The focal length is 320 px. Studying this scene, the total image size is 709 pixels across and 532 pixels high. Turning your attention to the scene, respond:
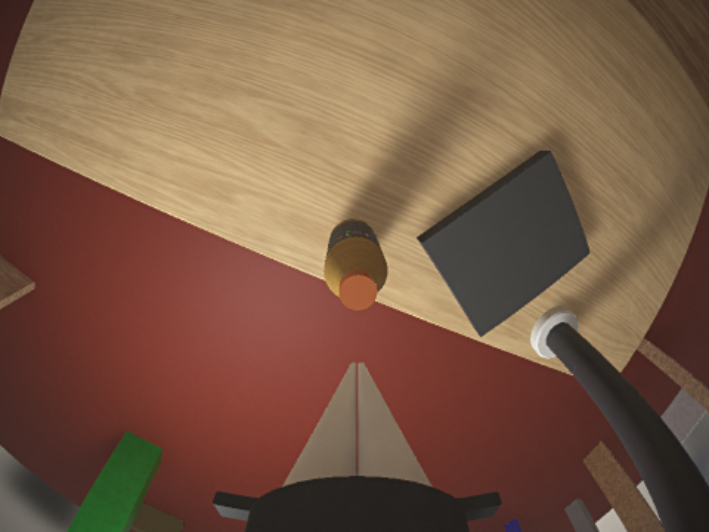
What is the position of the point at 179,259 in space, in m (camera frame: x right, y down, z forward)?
(-0.691, -0.026, 1.135)

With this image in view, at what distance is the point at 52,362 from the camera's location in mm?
1309

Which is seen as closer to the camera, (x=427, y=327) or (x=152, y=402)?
(x=427, y=327)

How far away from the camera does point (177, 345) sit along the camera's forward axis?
4.134 feet

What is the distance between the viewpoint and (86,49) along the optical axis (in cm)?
28.7

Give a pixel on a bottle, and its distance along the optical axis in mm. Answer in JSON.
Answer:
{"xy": [356, 263], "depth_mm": 267}

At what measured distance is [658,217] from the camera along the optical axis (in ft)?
1.317

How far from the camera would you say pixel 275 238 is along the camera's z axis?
398 mm

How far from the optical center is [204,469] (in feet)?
5.120

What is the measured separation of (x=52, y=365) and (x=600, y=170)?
8.535ft

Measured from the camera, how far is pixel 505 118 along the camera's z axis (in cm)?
35.5

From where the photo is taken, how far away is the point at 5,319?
1211mm

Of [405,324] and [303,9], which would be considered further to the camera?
[405,324]

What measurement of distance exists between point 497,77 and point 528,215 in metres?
0.185

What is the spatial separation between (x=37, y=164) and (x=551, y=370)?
279.3cm

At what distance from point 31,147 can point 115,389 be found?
1.574 meters

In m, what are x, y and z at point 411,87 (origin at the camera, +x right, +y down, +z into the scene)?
(0.069, -0.215, 0.343)

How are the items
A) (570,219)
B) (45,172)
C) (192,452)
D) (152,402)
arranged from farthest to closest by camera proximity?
1. (192,452)
2. (152,402)
3. (45,172)
4. (570,219)

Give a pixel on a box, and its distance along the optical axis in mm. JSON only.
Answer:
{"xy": [508, 243], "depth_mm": 378}
